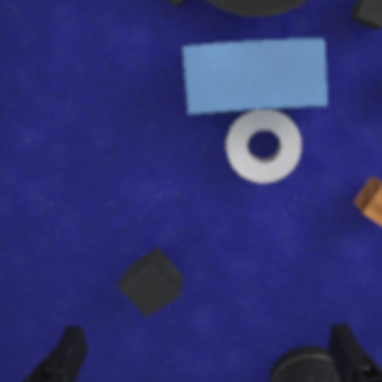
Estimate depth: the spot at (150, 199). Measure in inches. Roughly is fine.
16
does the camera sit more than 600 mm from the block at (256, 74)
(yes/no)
No.
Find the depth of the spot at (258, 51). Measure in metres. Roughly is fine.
0.32
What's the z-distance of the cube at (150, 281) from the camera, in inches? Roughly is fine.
15
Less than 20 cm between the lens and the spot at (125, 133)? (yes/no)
No.
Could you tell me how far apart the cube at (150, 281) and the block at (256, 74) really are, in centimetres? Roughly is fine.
22
